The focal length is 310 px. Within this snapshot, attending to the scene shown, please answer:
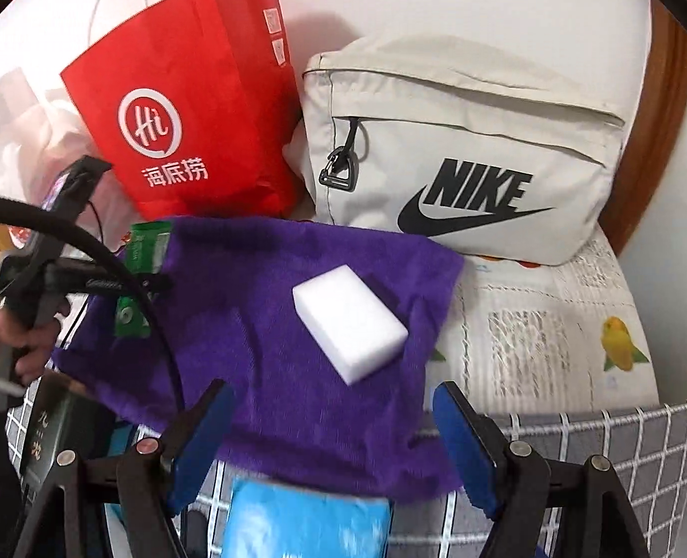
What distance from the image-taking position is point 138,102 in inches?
8.40

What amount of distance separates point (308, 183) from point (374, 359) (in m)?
0.194

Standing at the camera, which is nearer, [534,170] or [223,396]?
[223,396]

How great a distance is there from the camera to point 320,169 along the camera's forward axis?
0.271 m

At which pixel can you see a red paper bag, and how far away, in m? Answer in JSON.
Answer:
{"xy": [198, 112], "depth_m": 0.226}

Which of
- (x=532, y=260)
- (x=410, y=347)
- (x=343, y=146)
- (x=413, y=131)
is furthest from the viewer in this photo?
(x=532, y=260)

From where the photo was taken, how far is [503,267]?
280mm

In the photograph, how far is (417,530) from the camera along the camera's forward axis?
0.149 m

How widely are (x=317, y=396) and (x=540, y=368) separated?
0.607 ft

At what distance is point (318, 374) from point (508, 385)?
0.497 ft

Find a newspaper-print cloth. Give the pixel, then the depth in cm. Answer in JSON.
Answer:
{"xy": [537, 332], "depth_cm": 23.3}

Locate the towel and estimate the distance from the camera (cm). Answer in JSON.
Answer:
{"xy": [276, 362], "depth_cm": 23.3}

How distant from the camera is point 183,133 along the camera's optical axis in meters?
0.244

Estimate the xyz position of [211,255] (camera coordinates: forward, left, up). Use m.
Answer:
(0.316, 0.144, 0.027)

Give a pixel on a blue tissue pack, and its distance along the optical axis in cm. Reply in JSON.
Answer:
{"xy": [302, 547], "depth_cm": 10.9}

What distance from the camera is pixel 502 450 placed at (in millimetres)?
67

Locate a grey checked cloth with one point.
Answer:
(618, 453)

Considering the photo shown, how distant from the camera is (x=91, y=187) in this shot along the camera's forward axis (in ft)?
0.552

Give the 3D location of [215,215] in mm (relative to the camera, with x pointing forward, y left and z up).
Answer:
(326, 146, 75)

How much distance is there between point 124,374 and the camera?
23.0 centimetres

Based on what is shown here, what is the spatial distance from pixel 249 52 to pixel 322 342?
0.252 meters

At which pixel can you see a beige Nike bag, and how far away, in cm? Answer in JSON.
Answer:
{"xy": [468, 152], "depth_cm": 22.0}

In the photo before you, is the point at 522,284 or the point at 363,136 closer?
the point at 363,136
